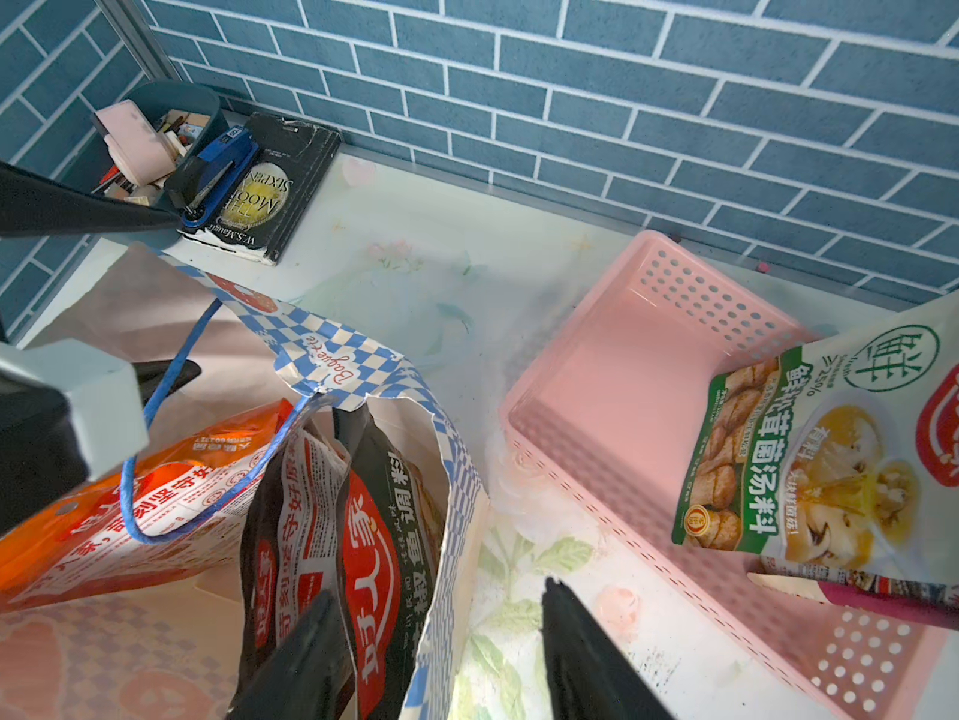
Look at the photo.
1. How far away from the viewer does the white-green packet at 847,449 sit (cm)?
27.3
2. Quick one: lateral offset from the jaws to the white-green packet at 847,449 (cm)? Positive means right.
27.9
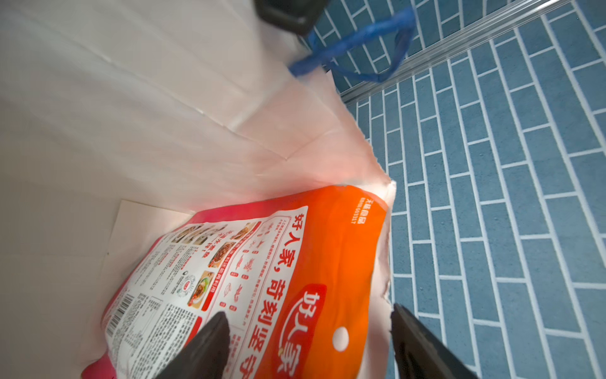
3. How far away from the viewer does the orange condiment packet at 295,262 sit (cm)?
11.2
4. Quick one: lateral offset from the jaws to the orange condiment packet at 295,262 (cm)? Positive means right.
-0.6
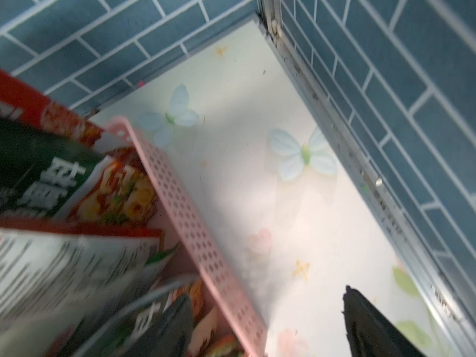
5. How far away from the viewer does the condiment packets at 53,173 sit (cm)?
17.3
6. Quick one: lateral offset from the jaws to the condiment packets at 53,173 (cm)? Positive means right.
-18.4
